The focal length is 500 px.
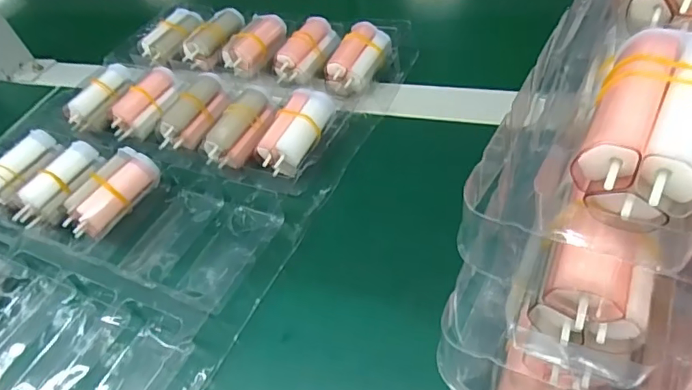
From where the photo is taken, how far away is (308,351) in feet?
0.889

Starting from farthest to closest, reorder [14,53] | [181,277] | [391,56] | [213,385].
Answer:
[14,53] > [391,56] > [181,277] > [213,385]

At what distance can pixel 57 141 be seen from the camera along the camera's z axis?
402mm

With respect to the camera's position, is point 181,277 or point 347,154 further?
point 347,154

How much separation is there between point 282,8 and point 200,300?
6.584 ft

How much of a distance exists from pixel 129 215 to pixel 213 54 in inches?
7.14

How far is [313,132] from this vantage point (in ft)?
1.166

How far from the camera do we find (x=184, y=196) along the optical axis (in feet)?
1.208

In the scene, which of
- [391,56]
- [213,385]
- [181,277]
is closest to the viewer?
[213,385]

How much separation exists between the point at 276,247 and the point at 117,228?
119mm

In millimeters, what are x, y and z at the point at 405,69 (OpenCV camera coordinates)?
(50, -105, 420)

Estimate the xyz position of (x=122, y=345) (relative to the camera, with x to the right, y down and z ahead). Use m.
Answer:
(-0.129, 0.087, 0.292)

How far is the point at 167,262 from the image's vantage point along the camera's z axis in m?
0.327

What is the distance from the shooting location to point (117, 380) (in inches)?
11.09

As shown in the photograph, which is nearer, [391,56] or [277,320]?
[277,320]

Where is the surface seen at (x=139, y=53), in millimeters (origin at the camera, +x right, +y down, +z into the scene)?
(-199, -136, 486)

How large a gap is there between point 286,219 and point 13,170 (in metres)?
0.220

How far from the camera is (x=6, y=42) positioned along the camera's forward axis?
52.0 cm

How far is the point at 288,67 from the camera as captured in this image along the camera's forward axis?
1.382 feet

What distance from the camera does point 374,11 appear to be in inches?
53.74

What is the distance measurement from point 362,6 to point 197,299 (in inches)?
47.62

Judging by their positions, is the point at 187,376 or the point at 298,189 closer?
the point at 187,376

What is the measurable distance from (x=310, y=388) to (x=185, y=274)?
114 millimetres
